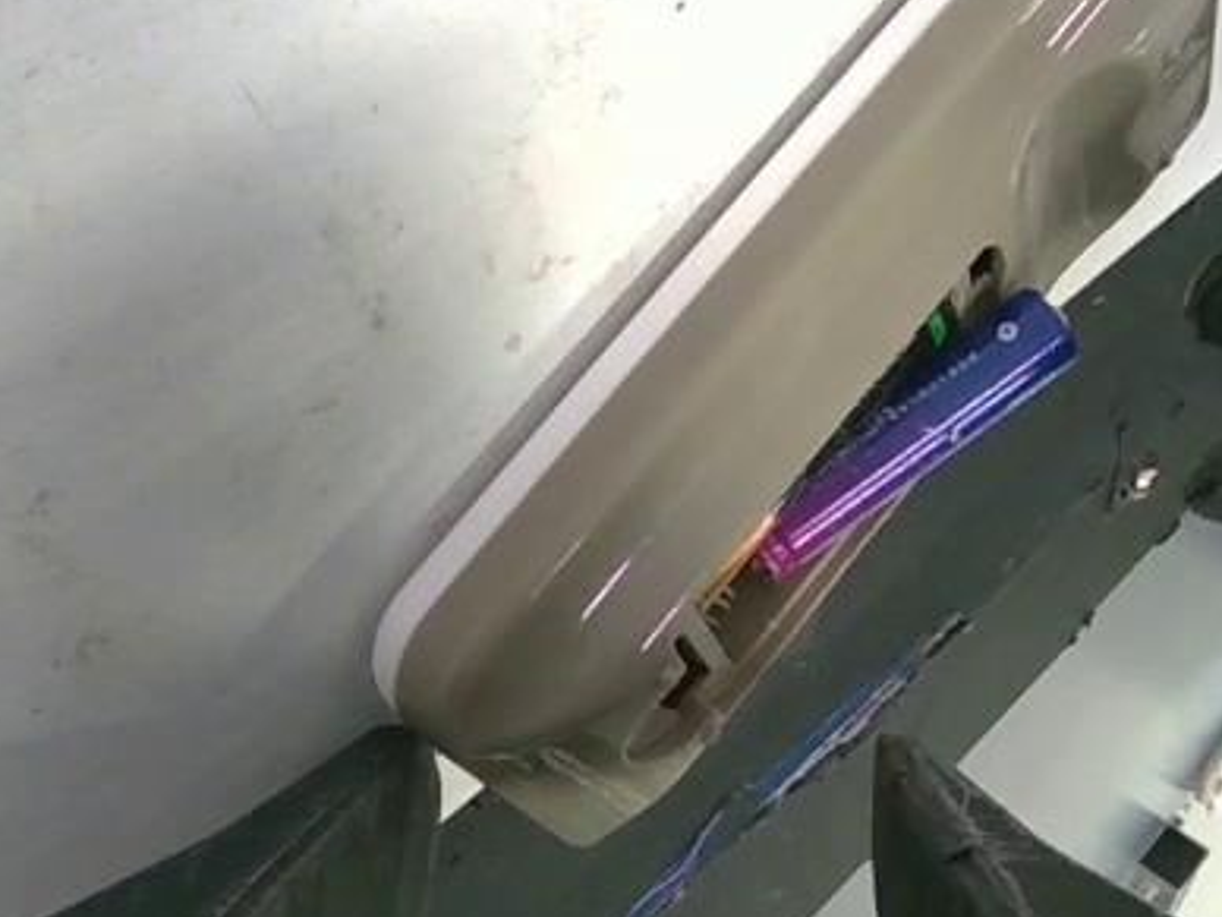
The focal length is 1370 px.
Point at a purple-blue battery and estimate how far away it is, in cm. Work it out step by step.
Pixel: (996, 363)
Endpoints: (760, 550), (1059, 315)
Span in pixels = √((1059 − 760)² + (550 − 315)²) = 380 px
True span ≈ 4.3 cm
Distance = focal length × true span ÷ span in pixels = 1370 × 4.3 ÷ 380 = 15.5 cm
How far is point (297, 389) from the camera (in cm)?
11.4
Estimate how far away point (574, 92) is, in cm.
12.0
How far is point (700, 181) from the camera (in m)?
0.140
